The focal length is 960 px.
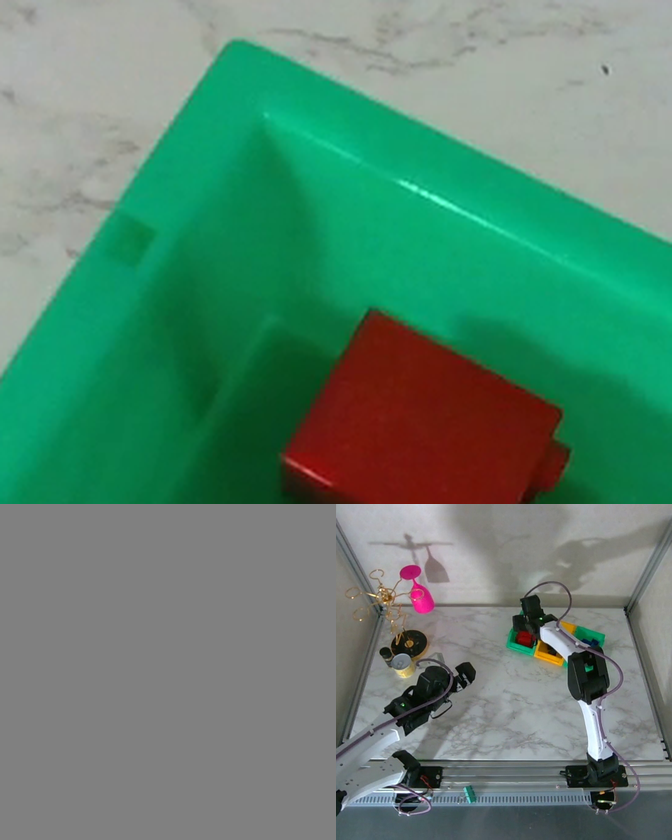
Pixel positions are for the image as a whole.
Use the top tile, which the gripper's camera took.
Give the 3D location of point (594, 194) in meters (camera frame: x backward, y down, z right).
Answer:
(-0.222, -0.013, 0.058)

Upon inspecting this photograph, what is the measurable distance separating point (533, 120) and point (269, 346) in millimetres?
84

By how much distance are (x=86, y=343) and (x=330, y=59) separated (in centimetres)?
13.1

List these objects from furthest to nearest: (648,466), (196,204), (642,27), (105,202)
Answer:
1. (642,27)
2. (105,202)
3. (648,466)
4. (196,204)

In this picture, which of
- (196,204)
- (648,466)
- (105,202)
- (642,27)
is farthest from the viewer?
(642,27)

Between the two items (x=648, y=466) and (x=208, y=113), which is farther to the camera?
(x=648, y=466)

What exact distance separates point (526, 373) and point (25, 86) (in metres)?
0.14

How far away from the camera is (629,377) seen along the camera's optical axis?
14.3cm

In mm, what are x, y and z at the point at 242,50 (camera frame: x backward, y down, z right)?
(-137, -28, -13)

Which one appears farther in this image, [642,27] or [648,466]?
[642,27]

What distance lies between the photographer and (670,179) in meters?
0.23

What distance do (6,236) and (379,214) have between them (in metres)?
0.11

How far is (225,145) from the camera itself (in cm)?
13.2

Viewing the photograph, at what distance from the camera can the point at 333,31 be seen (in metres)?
0.24

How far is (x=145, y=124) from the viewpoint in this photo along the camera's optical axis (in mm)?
224

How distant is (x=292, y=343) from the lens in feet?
0.65

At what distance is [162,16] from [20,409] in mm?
144

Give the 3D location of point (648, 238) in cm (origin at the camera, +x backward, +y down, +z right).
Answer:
(-12.9, -0.2, 4.1)

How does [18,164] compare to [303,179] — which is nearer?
[303,179]

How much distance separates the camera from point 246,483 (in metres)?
0.19

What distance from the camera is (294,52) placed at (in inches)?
9.24

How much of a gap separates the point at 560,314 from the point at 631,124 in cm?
10.8

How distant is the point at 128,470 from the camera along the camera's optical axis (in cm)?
15.9
